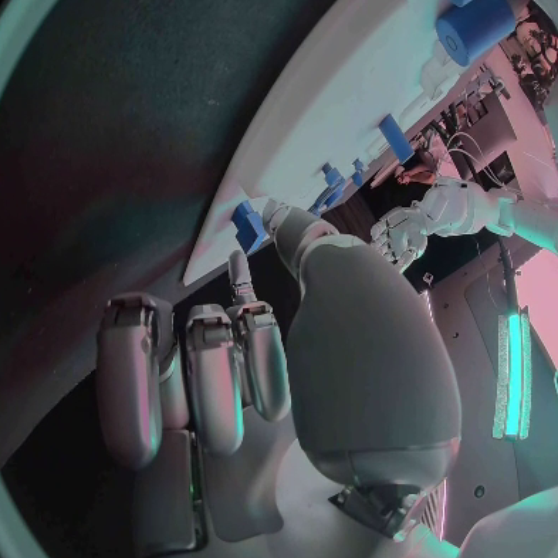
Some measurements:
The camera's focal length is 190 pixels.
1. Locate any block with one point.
<250, 223>
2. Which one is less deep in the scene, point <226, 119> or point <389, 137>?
point <226, 119>
